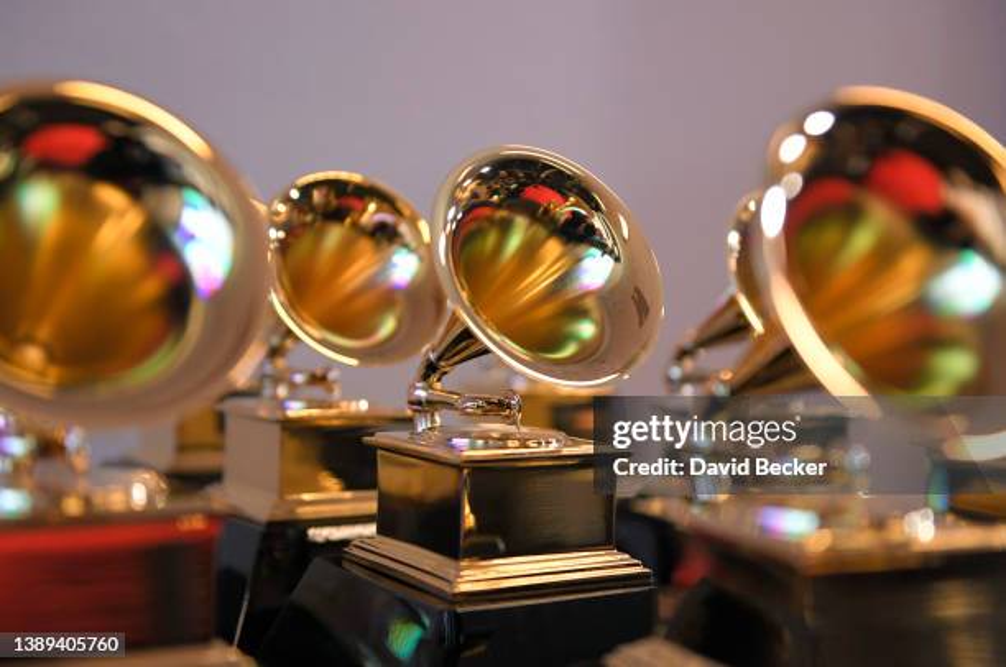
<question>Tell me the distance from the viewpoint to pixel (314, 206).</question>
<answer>1.009 metres</answer>
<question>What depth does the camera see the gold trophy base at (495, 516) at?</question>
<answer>0.818 metres</answer>
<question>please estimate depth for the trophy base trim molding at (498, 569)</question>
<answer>0.808 metres</answer>
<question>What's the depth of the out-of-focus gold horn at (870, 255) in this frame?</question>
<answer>0.757 metres</answer>
